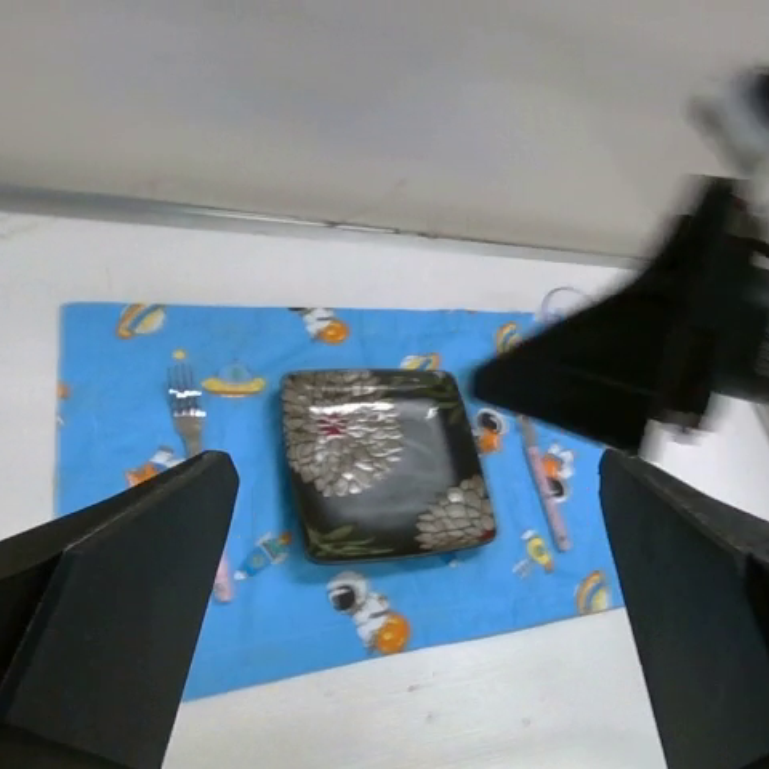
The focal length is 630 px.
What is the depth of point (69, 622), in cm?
8.3
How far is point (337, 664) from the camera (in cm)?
51.3
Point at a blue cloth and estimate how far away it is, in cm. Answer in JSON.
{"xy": [277, 632], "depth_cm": 50.9}
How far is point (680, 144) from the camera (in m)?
0.783
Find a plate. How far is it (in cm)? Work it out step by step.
Position in the image: (388, 481)
Edge pixels: (379, 370), (397, 557)
Span in the image = sqrt((397 - 379)^2 + (557 - 370)^2) = 188 px
Real span ≈ 18.9 cm
Depth = focal length * real span / span in the image = 630 * 18.9 / 188 = 63.3 cm
